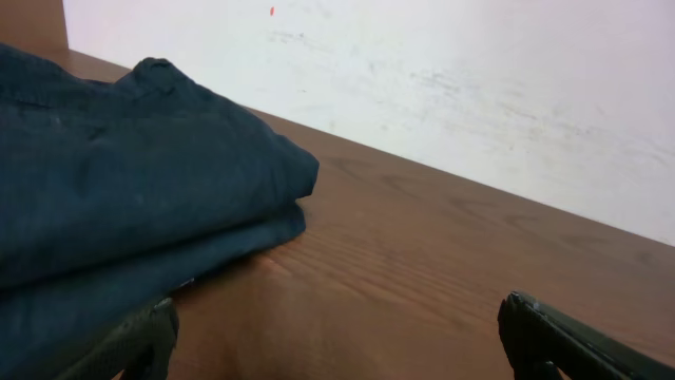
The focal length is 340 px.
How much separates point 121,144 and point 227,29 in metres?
0.442

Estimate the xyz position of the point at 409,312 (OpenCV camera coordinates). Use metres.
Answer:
(0.065, 0.115, 0.323)

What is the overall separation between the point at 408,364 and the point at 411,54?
444 mm

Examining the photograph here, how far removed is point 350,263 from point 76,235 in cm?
24.4

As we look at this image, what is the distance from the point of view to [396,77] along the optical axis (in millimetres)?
556

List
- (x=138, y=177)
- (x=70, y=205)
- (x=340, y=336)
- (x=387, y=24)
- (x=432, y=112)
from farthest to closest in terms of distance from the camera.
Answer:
(x=432, y=112), (x=387, y=24), (x=340, y=336), (x=138, y=177), (x=70, y=205)

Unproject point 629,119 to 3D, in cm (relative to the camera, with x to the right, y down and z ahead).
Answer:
(45.5, -11.2, 53.4)

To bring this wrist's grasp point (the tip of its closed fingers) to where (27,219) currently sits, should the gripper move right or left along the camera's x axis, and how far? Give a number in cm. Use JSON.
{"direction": "left", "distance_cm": 13.2}

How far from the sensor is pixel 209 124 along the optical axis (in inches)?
9.50

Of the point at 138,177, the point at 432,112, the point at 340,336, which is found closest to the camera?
the point at 138,177

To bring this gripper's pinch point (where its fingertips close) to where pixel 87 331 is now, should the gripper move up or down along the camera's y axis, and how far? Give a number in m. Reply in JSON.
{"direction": "down", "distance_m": 0.043}

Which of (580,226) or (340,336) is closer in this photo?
(340,336)

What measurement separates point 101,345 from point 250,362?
200 mm

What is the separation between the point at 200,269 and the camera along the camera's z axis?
0.235 meters

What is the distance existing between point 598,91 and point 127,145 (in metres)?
0.626

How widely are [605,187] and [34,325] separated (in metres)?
0.749

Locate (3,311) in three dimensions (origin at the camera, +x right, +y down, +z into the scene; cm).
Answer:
(-15.7, 5.6, 15.8)

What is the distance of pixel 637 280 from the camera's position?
1.639 feet

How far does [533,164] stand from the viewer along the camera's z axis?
23.27 inches

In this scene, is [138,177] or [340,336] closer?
[138,177]

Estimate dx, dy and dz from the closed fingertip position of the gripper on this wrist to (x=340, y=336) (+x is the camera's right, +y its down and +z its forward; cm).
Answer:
(0.0, 8.6, 18.6)

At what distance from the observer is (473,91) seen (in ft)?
1.801

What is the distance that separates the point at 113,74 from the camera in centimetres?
59.2

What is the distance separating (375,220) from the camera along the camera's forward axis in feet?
1.424

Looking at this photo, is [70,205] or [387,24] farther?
[387,24]

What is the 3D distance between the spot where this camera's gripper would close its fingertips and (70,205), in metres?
0.141

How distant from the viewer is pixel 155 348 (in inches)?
3.31
